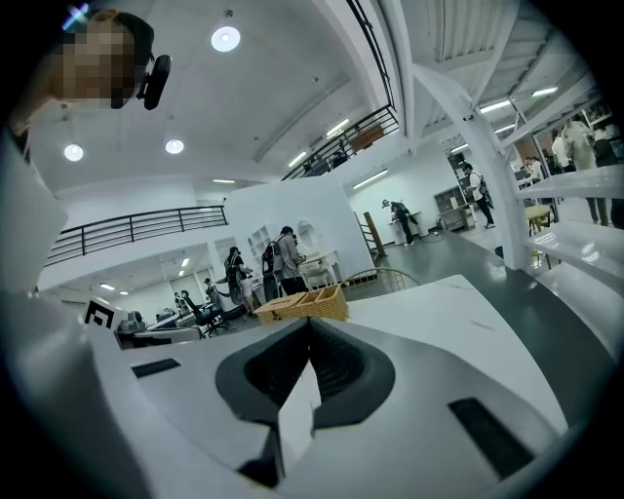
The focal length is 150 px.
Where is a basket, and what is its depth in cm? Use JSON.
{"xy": [269, 312], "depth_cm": 47.0}
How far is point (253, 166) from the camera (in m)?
6.481
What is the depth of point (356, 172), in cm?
393.4
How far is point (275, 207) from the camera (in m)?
3.385
